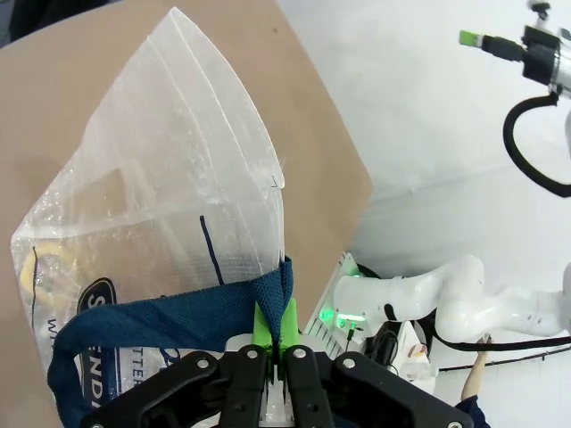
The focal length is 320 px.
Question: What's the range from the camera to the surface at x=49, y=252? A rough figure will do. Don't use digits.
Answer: Eleven inches.

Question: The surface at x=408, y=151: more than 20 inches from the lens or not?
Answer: Yes.

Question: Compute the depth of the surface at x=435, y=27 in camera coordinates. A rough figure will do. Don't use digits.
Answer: Twenty-nine inches.

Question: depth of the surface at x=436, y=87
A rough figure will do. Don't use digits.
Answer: Thirty-four inches.

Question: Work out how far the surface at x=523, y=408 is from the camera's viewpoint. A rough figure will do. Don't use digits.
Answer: Forty-five inches.

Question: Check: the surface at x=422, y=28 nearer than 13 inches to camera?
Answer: No.

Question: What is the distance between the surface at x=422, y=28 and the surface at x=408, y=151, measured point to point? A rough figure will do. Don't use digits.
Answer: Eighteen inches.

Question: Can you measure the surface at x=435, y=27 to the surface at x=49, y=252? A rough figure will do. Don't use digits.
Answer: Forty inches.

